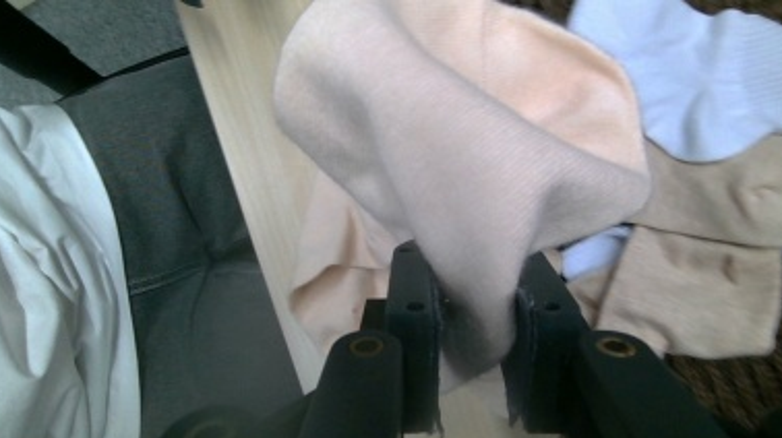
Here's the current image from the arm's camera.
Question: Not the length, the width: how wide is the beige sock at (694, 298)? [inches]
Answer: 3.4 inches

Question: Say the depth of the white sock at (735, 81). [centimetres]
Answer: 24.3 centimetres

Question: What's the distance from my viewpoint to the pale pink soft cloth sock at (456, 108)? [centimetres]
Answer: 8.4 centimetres

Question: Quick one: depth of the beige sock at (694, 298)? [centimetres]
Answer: 23.5 centimetres

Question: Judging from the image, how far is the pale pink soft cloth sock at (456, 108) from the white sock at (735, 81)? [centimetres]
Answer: 23.8 centimetres

